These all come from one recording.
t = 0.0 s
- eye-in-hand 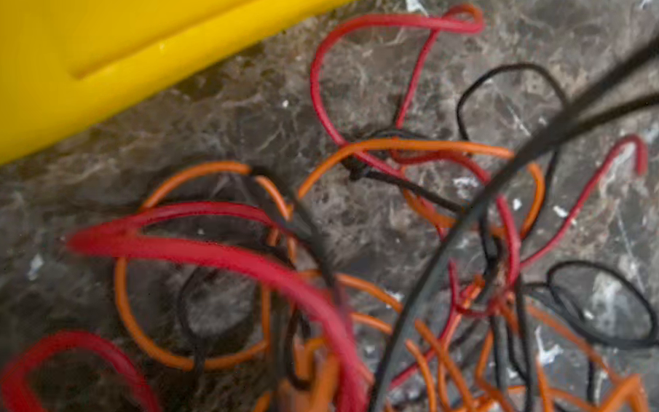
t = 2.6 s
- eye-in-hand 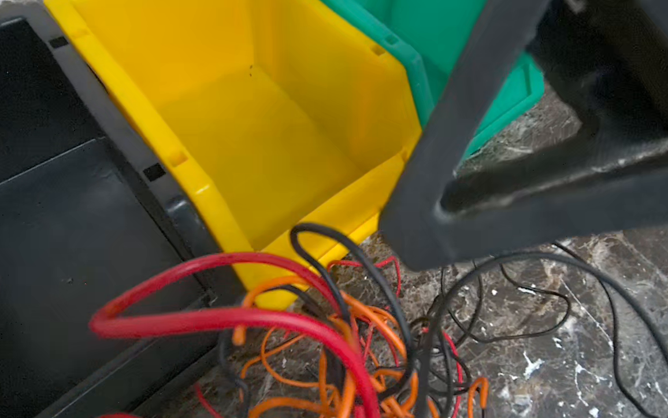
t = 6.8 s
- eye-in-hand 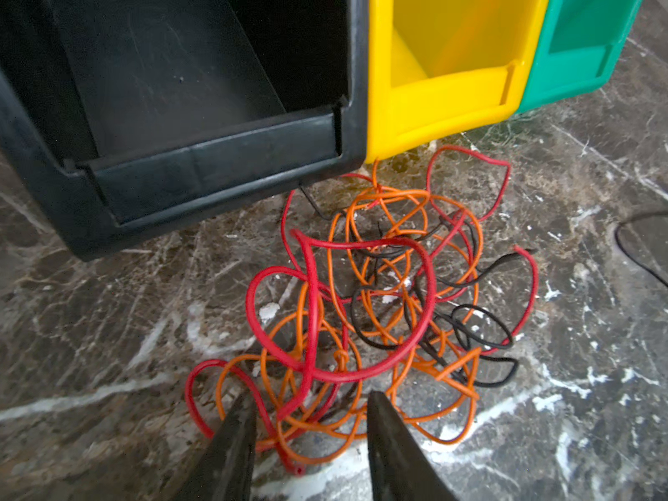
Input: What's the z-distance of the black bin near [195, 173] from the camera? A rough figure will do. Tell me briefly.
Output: 10 centimetres, roughly.
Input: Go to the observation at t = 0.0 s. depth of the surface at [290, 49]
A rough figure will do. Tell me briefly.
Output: About 12 centimetres.
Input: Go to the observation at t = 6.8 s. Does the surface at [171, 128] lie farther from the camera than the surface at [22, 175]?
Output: yes
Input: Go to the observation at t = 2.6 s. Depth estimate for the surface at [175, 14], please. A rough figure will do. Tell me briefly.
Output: Around 25 centimetres.
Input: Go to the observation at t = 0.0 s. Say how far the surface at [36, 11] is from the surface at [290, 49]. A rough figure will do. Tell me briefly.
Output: Best guess: 7 centimetres.
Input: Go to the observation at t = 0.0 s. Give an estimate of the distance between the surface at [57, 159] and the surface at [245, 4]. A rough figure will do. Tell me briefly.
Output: The distance is about 5 centimetres.
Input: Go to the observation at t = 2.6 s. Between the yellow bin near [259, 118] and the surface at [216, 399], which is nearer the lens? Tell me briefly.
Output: The nearer one is the surface at [216, 399].
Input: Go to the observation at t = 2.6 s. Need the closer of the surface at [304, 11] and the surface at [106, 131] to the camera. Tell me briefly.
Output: Looks like the surface at [106, 131].
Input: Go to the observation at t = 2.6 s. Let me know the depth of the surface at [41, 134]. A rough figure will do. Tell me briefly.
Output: Around 24 centimetres.
